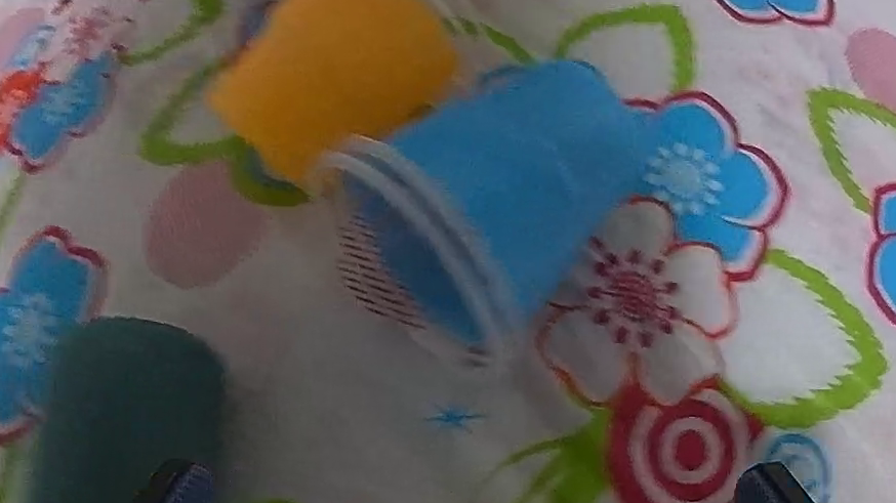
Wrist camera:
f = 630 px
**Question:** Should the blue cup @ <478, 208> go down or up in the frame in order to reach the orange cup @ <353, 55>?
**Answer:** Up

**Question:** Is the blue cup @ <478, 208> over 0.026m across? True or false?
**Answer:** True

